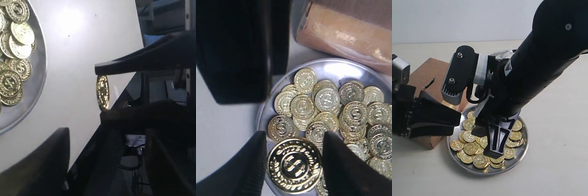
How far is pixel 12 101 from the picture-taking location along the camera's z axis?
9.83 inches

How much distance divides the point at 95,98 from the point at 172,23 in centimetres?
266.8

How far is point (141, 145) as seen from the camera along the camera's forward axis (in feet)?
1.577

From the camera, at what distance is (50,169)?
0.279ft

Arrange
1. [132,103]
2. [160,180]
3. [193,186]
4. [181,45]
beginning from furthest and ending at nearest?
1. [132,103]
2. [181,45]
3. [160,180]
4. [193,186]

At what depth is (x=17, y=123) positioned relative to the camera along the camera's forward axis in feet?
0.803

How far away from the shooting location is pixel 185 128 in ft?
0.484

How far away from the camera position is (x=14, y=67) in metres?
0.256

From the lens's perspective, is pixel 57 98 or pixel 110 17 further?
pixel 110 17

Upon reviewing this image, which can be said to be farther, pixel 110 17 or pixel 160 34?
pixel 160 34

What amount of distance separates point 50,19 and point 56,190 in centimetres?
28.9

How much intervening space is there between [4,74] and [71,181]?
211 millimetres

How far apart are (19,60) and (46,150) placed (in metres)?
0.201

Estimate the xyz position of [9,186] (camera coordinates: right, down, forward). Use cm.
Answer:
(-2.7, 2.7, 6.4)

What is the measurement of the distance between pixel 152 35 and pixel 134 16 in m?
2.307

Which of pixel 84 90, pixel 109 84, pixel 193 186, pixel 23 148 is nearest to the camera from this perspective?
pixel 193 186

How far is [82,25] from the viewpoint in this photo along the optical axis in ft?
1.342

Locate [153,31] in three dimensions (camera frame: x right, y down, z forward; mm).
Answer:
(797, -956, 2832)

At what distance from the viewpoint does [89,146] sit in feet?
1.324

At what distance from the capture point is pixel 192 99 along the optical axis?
0.155 metres

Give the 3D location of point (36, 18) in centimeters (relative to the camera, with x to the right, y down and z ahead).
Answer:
(-8.5, -11.0, 27.9)

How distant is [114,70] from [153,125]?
2.10 inches

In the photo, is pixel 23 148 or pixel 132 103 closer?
pixel 23 148
